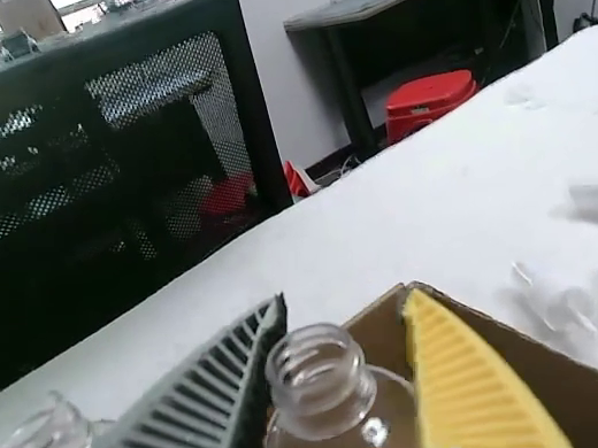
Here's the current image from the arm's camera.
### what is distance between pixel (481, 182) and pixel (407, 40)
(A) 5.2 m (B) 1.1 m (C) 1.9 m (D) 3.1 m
C

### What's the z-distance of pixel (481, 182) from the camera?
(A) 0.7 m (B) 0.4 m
B

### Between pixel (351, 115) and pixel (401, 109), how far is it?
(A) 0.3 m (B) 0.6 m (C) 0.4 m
C

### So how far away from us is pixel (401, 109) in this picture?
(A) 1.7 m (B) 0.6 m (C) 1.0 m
A

